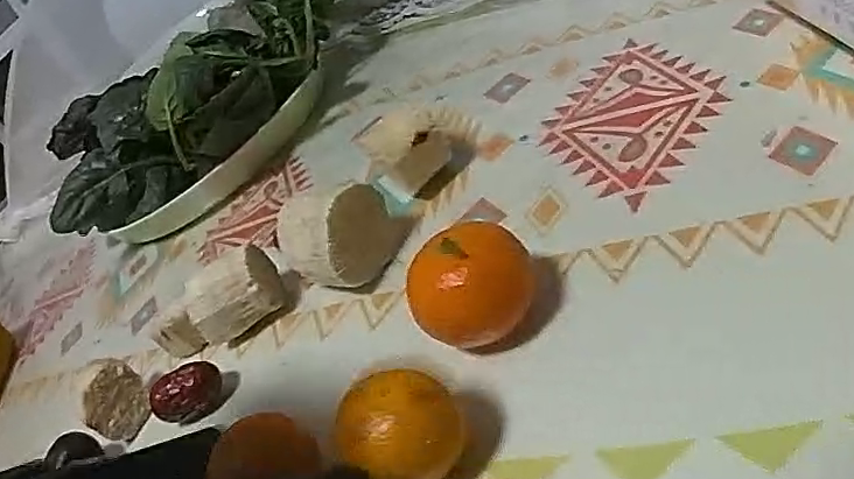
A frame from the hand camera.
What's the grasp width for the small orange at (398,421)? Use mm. 31 mm.
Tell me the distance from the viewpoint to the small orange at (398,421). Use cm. 16.1 cm.
